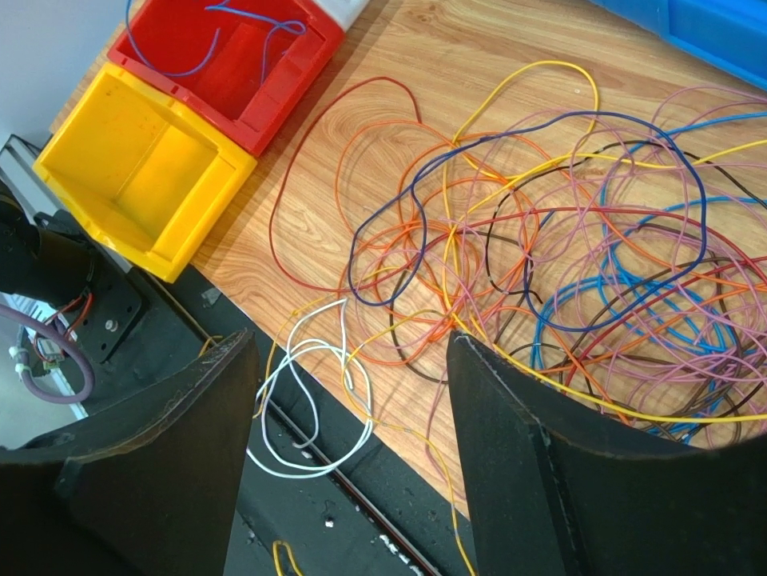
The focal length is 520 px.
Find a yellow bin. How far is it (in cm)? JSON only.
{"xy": [140, 166], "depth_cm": 51.3}
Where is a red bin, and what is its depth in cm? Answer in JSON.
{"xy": [200, 46], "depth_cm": 49.7}
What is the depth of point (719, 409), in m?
0.241
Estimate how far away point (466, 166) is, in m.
0.346
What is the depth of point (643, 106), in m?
0.303
